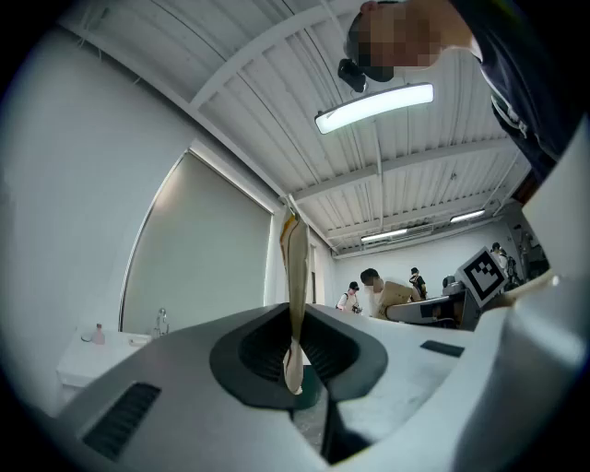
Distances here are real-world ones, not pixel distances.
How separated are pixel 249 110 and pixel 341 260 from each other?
4.70m

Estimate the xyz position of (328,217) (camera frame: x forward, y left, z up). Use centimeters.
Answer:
(323.5, -81.7, 46.6)

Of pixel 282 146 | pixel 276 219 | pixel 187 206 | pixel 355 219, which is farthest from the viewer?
pixel 355 219

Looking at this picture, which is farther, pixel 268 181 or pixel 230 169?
pixel 268 181

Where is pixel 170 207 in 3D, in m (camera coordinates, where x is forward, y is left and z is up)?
(1.026, 1.151, 0.268)

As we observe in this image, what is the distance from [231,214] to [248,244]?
1.514ft

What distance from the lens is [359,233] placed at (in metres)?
3.85

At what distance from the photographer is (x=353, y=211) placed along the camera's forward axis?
3.00 m

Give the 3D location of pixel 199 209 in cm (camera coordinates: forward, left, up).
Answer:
(130.1, 100.6, 28.7)

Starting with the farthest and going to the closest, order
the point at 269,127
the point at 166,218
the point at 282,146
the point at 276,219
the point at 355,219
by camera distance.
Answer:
the point at 355,219 > the point at 276,219 > the point at 282,146 > the point at 269,127 > the point at 166,218

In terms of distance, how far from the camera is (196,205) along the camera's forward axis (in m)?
1.28

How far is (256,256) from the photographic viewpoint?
192.5 centimetres

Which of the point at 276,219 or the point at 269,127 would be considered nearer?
the point at 269,127

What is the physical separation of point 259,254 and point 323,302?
2.17 meters

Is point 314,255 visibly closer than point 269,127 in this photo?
No

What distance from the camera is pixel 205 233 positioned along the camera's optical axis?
4.333ft

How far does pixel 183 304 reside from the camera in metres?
0.97

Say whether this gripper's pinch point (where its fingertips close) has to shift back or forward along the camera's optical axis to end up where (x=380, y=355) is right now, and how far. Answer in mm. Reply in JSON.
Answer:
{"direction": "back", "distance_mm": 59}

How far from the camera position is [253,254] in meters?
1.88

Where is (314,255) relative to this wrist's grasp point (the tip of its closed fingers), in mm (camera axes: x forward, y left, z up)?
(3513, -533, -454)

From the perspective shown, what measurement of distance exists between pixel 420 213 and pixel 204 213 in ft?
13.88

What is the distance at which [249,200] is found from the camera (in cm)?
201.1

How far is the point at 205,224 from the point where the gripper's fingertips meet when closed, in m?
1.56

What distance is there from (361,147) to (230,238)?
209.9cm

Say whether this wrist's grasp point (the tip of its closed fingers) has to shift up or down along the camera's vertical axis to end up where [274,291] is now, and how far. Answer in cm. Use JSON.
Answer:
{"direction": "down", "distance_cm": 72.6}

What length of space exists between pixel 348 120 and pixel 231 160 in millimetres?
1419

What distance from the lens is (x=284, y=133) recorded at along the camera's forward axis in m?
1.48
